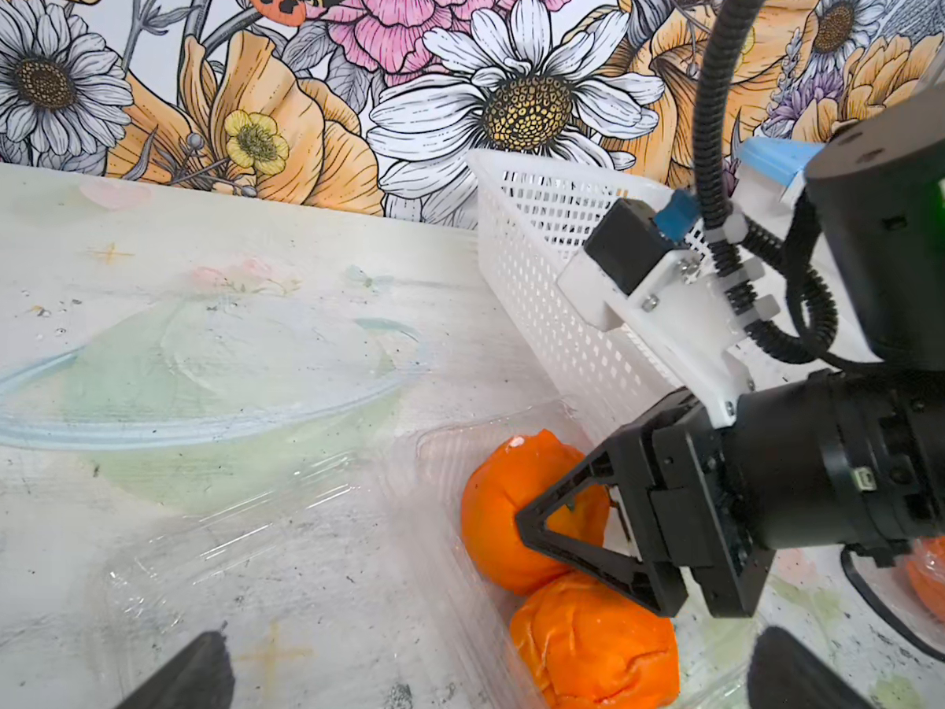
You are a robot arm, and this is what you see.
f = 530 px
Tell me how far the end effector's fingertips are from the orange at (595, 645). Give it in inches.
Looks like 5.2 in.
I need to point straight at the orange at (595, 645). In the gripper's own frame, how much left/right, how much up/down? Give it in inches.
Move 1.5 in right and 4.0 in down.
